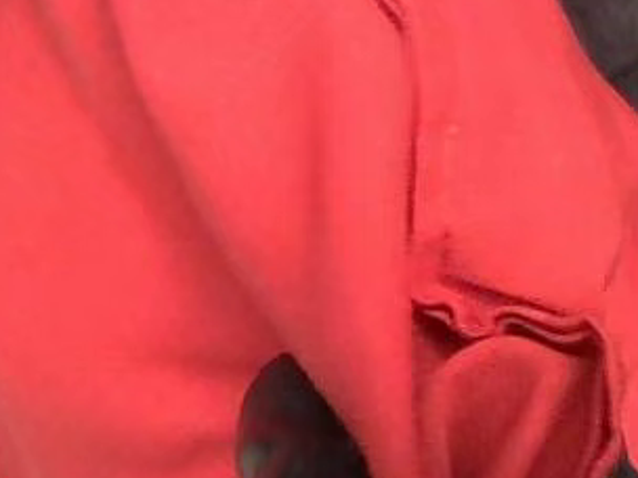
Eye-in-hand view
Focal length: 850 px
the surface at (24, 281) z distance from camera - 12.2 cm
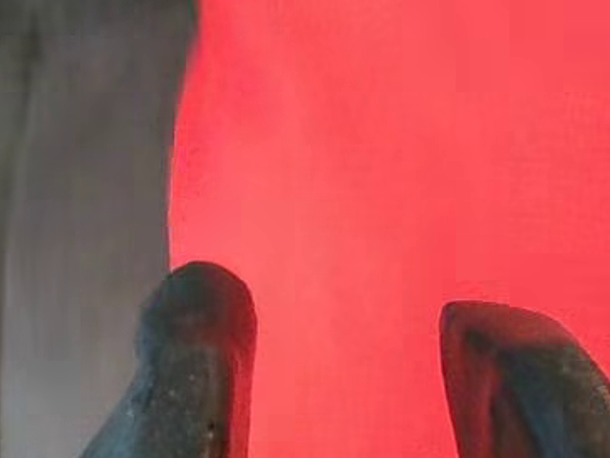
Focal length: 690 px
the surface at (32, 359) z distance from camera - 39.7 cm
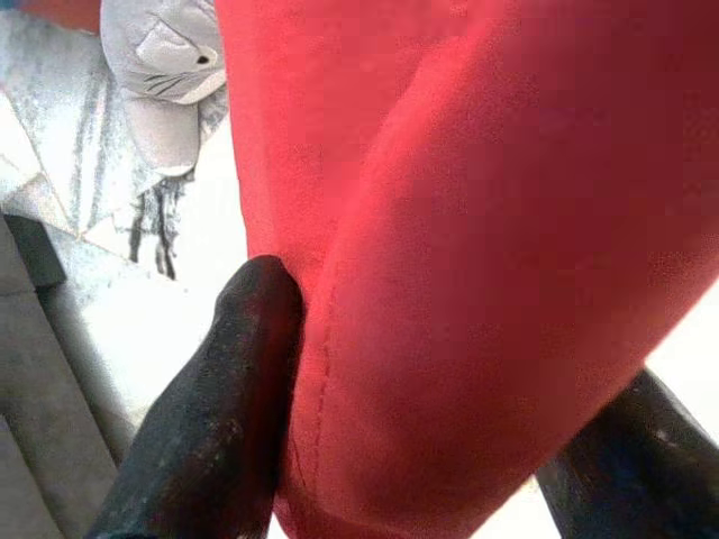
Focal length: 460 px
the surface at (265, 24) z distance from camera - 7.5 cm
